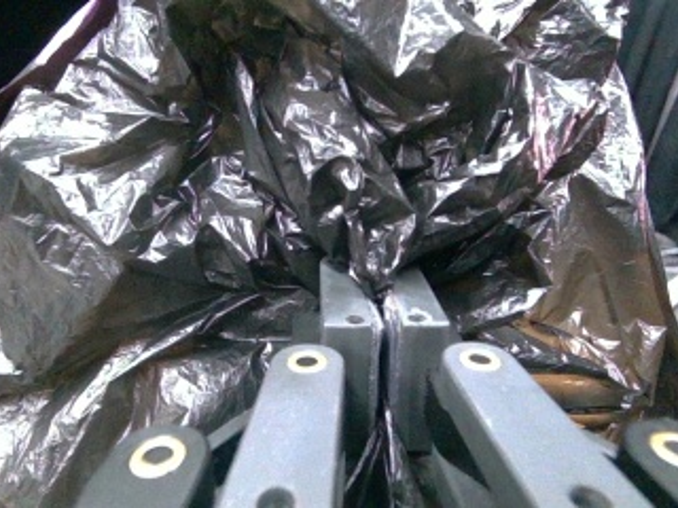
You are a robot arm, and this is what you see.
1. Find the distance between point x=670, y=89 and the camera. A rough figure will do.
About 176cm
2. How far into the scene is point x=662, y=104, counting from the camera? A rough figure will do.
About 179cm
3. Is it point x=47, y=30 or point x=653, y=136 that's closer to the camera?
Point x=47, y=30
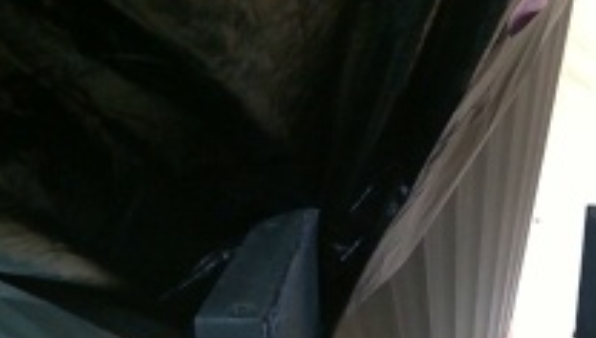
4. Find the distance between the bin at x=462, y=285 and the camera. A rough figure will do.
About 17cm
5. How far into the scene is point x=502, y=279, counting from the camera? A rough figure will do.
About 19cm
6. Is it point x=411, y=213 or point x=577, y=127 that's closer to the camera?
Point x=411, y=213
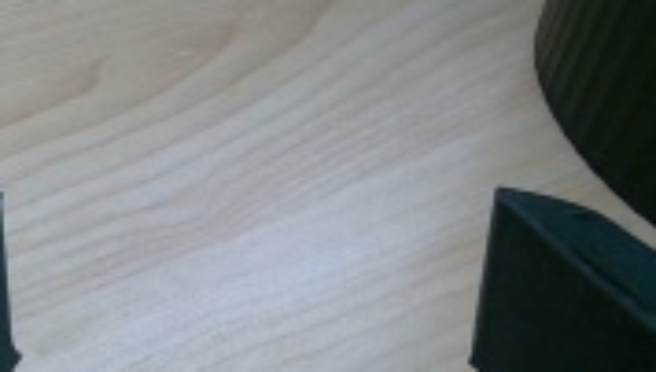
7. Find the distance between point x=632, y=325 and the camera. A rough figure will do.
About 8cm
8. How far into the scene is point x=403, y=289, counting from the camera? A rough figure will do.
About 21cm
9. Is it point x=186, y=108 or point x=595, y=263 that's closer to the camera?
Point x=595, y=263
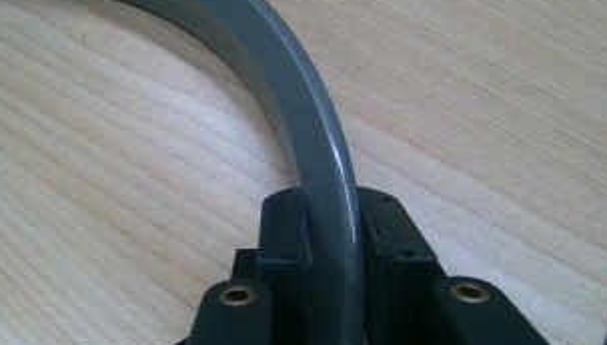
10. Find the distance between point x=323, y=339 and the camera. A rough figure will do.
About 8cm
11. How far into the scene is point x=15, y=83, counting from the camera? A rough figure will do.
About 14cm
12. Is it point x=119, y=157 or point x=269, y=339 that's closer to the camera?
Point x=269, y=339
